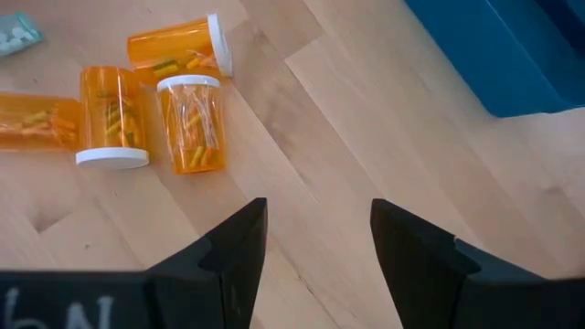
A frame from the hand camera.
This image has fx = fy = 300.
* **pixel column 553, row 35 compared to pixel column 489, row 17, nearer:** pixel column 489, row 17
* **distance camera to pixel column 277, row 240:** 23.8 centimetres
* **measured depth of pixel column 508, row 45:** 20.9 centimetres
